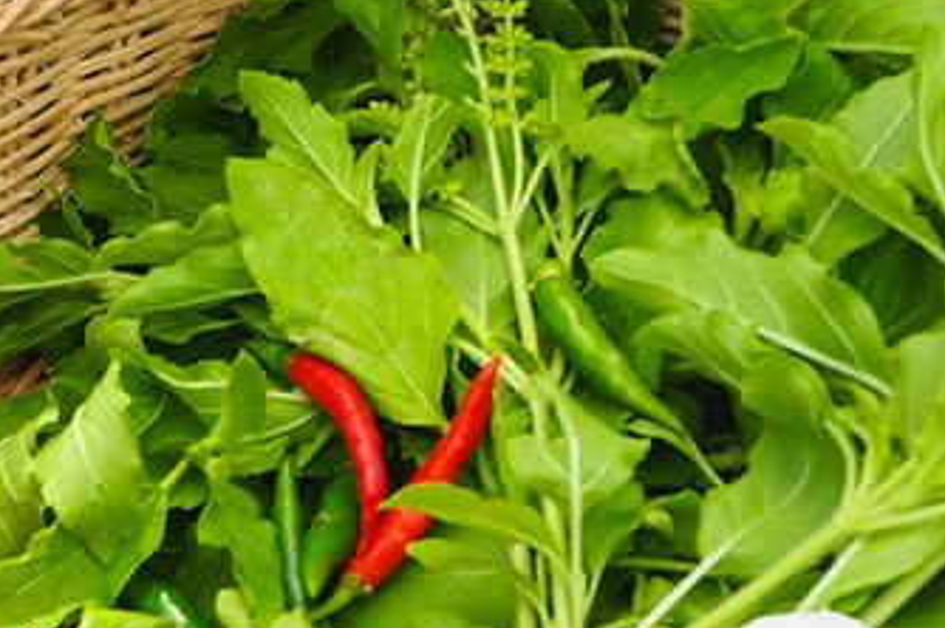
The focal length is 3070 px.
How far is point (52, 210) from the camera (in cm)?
53.5
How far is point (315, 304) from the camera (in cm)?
46.1
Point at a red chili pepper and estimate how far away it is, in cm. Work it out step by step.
Location: (434, 468)
Edges: (360, 586), (502, 360)
Size in the image = √((502 − 360)² + (586 − 360)²) = 267 px
Physical size ≈ 4.0 cm
Depth = focal length × physical size / size in the image = 3070 × 4.0 / 267 = 46.0 cm
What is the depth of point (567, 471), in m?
0.441
